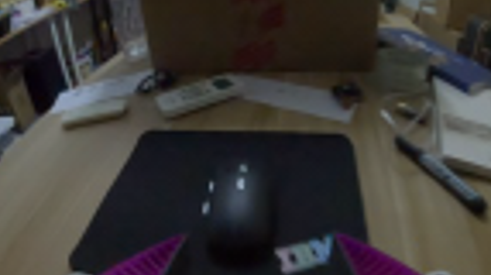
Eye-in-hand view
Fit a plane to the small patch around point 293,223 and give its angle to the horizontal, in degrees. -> 0
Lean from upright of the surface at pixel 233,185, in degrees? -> 83
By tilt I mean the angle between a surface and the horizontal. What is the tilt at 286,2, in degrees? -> 89
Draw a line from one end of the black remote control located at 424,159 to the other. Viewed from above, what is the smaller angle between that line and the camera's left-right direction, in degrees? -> 67
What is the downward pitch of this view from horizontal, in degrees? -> 36
